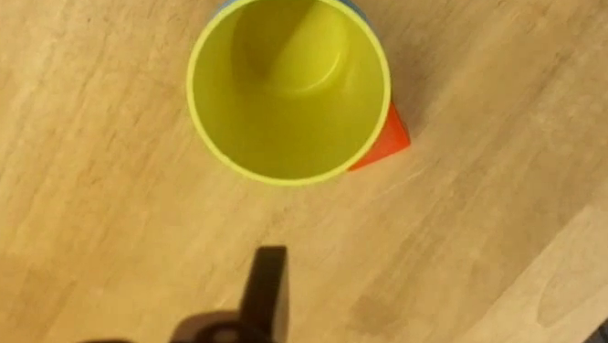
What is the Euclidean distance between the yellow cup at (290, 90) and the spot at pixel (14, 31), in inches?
5.7 inches
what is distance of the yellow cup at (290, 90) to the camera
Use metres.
0.362 metres
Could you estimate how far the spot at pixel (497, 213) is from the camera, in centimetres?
39.7 centimetres
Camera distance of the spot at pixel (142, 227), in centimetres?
40.4 centimetres
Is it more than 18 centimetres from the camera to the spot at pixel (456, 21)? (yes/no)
yes
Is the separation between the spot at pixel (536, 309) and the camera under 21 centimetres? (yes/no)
no
